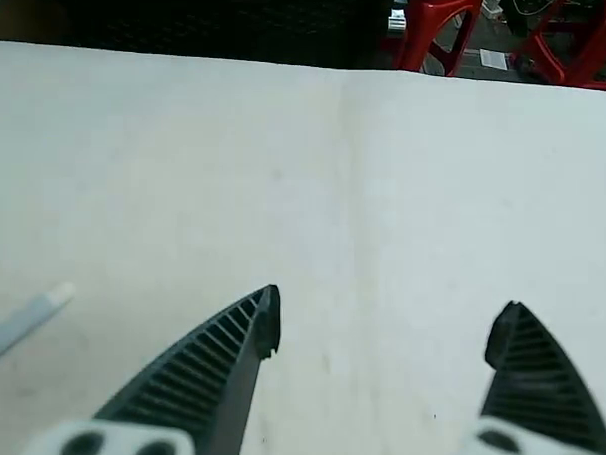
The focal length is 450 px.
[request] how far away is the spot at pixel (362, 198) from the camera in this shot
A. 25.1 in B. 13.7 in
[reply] B
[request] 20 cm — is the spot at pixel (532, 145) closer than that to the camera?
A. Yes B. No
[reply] B
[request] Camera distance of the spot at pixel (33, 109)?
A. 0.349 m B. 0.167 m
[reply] A
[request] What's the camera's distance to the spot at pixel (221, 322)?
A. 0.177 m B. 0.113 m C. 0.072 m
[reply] B
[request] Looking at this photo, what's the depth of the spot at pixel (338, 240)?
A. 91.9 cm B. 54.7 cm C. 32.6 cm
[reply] C
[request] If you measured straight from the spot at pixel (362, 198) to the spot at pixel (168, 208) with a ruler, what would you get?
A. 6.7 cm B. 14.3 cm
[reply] B
